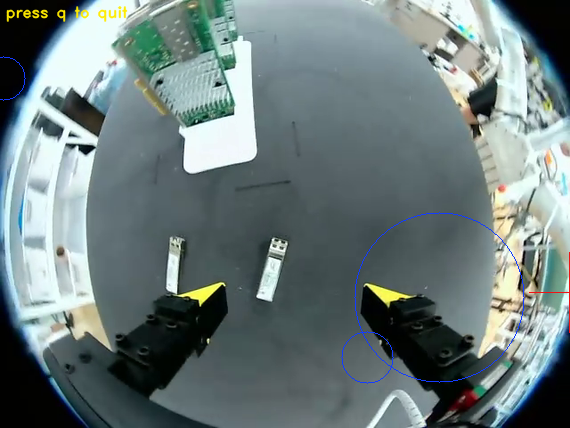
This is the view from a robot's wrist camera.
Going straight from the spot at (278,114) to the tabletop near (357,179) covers eleven centimetres.
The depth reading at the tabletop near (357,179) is eighteen centimetres.
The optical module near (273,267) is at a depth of sixteen centimetres.
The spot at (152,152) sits seventeen centimetres from the camera.
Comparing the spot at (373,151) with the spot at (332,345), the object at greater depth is the spot at (373,151).
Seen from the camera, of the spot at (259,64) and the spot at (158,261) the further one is the spot at (259,64).
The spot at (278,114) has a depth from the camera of eighteen centimetres.
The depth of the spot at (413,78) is twenty centimetres.
